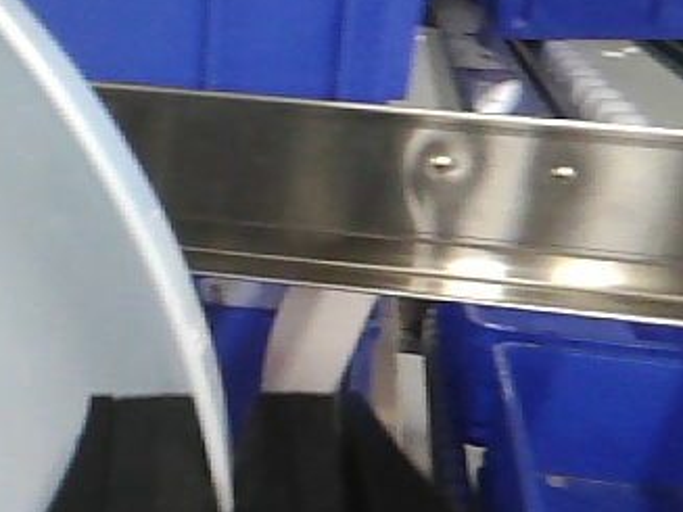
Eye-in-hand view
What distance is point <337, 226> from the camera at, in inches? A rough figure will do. I'd say 20 in.
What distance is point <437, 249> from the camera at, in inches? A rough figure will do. I'd say 21 in.
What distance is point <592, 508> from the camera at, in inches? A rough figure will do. I'd say 48 in.
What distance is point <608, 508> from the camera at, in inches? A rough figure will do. I'd say 48 in.
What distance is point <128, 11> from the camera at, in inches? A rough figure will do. I'd say 20 in.
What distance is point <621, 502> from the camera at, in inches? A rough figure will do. I'd say 48 in.
